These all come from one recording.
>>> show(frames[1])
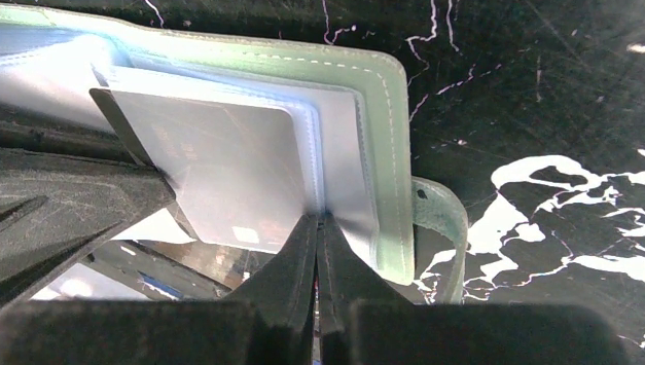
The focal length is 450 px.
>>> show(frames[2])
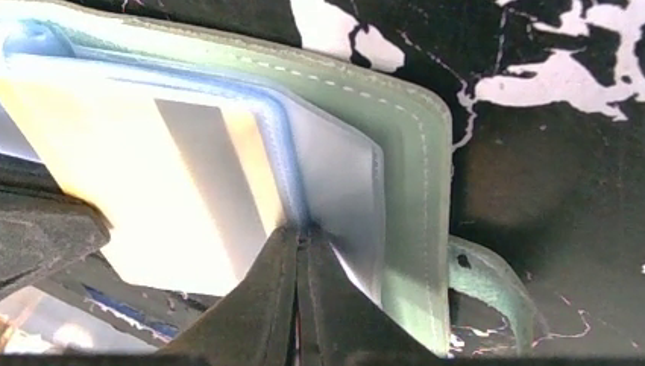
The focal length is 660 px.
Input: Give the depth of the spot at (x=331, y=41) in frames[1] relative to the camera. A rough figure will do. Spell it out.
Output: ninety-two millimetres
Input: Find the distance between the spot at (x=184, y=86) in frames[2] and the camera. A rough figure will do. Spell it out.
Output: one hundred eleven millimetres
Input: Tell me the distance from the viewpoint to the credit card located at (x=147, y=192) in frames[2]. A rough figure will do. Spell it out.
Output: one hundred forty-eight millimetres
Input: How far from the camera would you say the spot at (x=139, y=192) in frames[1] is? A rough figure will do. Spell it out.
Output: one hundred thirty-eight millimetres
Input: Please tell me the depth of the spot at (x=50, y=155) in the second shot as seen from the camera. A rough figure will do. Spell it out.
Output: one hundred forty-eight millimetres
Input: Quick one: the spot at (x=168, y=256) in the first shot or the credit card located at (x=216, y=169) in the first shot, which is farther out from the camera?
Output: the spot at (x=168, y=256) in the first shot
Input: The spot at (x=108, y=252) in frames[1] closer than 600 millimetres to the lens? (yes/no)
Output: yes
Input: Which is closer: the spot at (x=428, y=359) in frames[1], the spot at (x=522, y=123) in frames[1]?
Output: the spot at (x=428, y=359) in frames[1]
